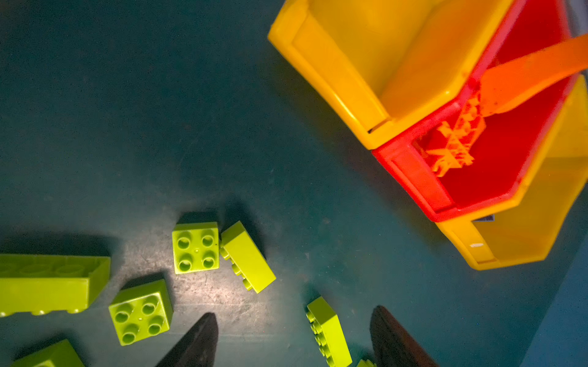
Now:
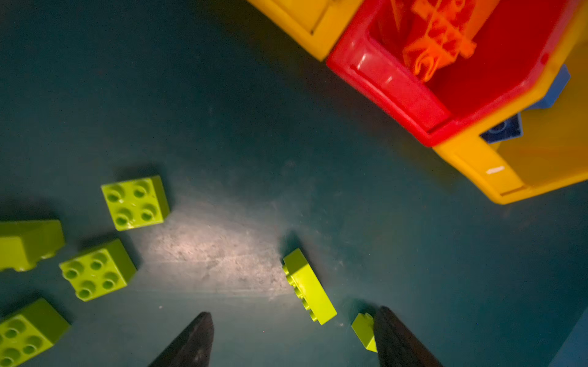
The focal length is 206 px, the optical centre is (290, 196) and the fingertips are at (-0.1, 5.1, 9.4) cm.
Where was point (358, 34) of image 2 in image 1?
[402, 141]
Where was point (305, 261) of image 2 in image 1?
[333, 311]
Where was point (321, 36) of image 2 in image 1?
[375, 136]
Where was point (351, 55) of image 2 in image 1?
[393, 152]
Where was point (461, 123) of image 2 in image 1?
[461, 211]
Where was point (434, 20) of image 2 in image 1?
[451, 139]
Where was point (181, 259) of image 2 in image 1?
[217, 302]
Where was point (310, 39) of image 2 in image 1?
[366, 135]
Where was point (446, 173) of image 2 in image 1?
[436, 239]
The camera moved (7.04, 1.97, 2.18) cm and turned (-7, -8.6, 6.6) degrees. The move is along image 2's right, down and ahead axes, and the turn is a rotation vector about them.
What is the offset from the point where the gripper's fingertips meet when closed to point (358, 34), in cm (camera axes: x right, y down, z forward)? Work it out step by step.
Same point in image 1: (402, 141)
Lens distortion: small
Corrected for the turn = (402, 141) rotated by (7, 8.6, -6.6) degrees = (443, 89)
Shift in x = 443 − 358 = 85 px
Pixels from centre = 443 − 290 = 153 px
Depth = (focal length × move right − pixels from centre × move ahead) ÷ shift = (206 × 7.04 − 153 × 2.18) ÷ 85 = (1450.24 − 333.54) ÷ 85 = 1116.7 ÷ 85 = 13.1 cm
Right of the camera ≈ 4.3 cm
Down from the camera ≈ -9.7 cm
From the fingertips = (right, down, depth) − fingertips = (4.3, -9.7, 13.1) − (-0.1, 5.1, 9.4) = (4.4, -14.8, 3.7) cm
Between the fingers? no
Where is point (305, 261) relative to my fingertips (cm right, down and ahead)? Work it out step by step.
Same point in image 1: (333, 311)
Lens distortion: small
Corrected for the turn = (333, 311) rotated by (7, 8.6, -6.6) degrees = (375, 277)
Shift in x = 375 − 305 = 70 px
Pixels from centre = 375 − 290 = 85 px
Depth = (focal length × move right − pixels from centre × move ahead) ÷ shift = (206 × 7.04 − 85 × 2.18) ÷ 70 = (1450.24 − 185.3) ÷ 70 = 1264.94 ÷ 70 = 18.1 cm
Right of the camera ≈ 1.3 cm
Down from the camera ≈ 5.3 cm
From the fingertips = (right, down, depth) − fingertips = (1.3, 5.3, 18.1) − (-0.1, 5.1, 9.4) = (1.4, 0.2, 8.7) cm
Between the fingers? no
